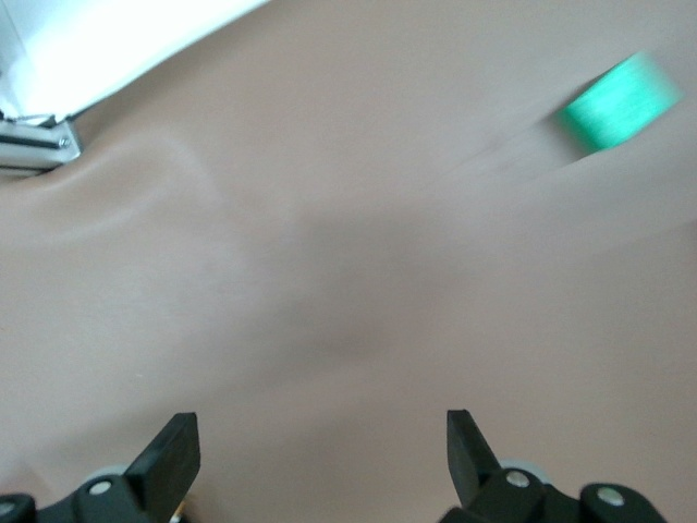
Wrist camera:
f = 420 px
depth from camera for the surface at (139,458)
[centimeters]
About 12 centimeters.
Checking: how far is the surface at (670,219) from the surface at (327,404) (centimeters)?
About 38 centimeters.
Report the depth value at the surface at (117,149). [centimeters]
About 45 centimeters.
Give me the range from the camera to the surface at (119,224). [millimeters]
About 469 millimeters.
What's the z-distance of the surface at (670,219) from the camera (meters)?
About 0.37 meters.
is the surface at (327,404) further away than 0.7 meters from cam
No.
